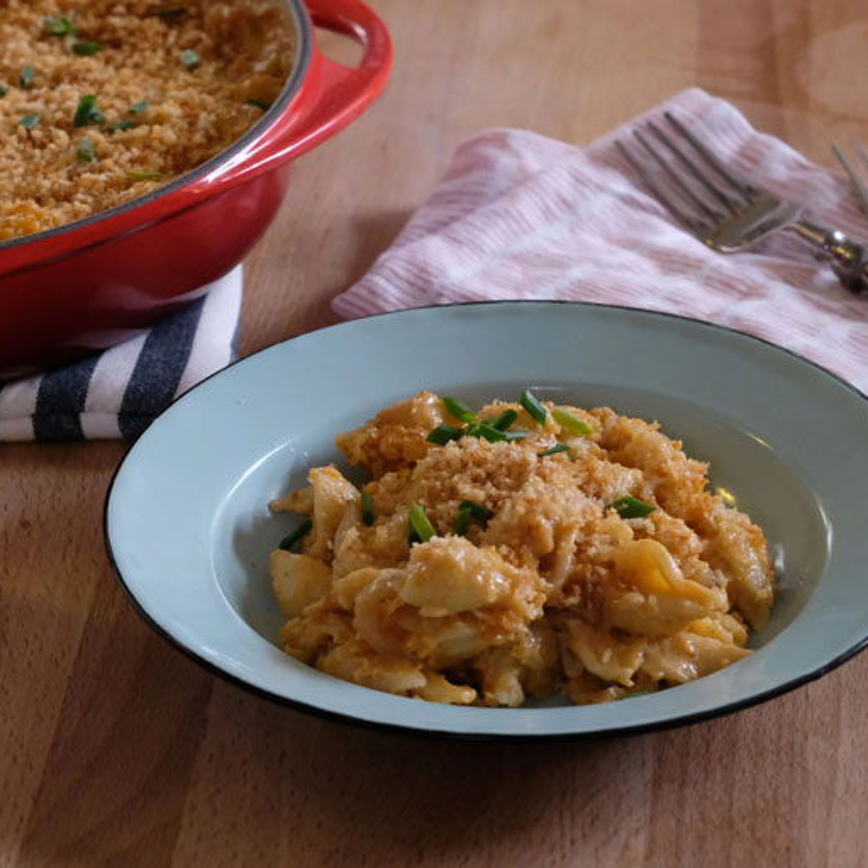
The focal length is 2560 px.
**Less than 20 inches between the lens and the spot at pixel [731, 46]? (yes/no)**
No.

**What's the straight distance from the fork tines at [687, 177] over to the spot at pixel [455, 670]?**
About 10.6 inches.

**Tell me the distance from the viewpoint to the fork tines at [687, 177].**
About 30.8 inches.

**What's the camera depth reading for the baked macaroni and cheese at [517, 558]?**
About 22.4 inches.

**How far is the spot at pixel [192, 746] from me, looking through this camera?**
About 22.9 inches.

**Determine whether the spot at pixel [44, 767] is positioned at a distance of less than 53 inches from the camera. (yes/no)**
Yes.

